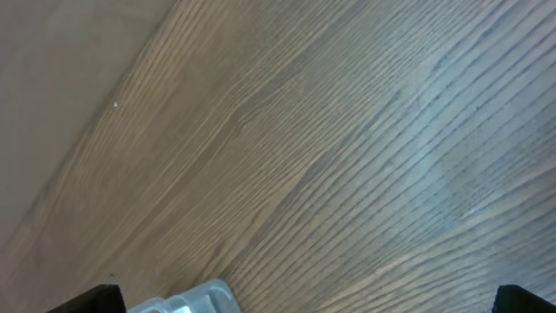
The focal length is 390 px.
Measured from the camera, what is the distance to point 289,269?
1.355 ft

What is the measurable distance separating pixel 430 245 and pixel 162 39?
1.256 feet

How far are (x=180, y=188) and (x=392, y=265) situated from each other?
0.889ft

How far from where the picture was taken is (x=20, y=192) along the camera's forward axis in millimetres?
622

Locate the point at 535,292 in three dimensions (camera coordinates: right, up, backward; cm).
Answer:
(20.7, -10.9, -29.4)

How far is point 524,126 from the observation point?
290mm

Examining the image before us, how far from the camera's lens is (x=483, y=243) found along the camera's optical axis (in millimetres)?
311

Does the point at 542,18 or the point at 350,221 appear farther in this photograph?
the point at 350,221

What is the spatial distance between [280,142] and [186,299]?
19.4cm

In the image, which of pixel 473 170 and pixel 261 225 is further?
pixel 261 225

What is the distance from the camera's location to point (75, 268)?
617 mm

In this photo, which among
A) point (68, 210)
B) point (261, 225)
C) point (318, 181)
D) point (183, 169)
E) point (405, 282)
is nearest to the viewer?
point (405, 282)

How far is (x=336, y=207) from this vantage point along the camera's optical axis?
0.379m

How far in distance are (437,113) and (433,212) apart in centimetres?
8.6

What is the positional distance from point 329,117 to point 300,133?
1.40 inches

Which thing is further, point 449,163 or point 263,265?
point 263,265

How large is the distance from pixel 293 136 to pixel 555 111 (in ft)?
0.748

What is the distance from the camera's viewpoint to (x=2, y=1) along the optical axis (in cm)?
36.7

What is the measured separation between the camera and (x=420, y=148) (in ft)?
1.090

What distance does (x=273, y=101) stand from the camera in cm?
40.7

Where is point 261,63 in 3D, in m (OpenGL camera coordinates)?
(-0.017, 0.097, -0.411)

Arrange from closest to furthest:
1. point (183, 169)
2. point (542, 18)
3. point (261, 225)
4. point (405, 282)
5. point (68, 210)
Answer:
point (542, 18) → point (405, 282) → point (261, 225) → point (183, 169) → point (68, 210)

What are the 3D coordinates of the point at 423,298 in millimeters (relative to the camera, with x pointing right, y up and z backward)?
(133, -129, -341)
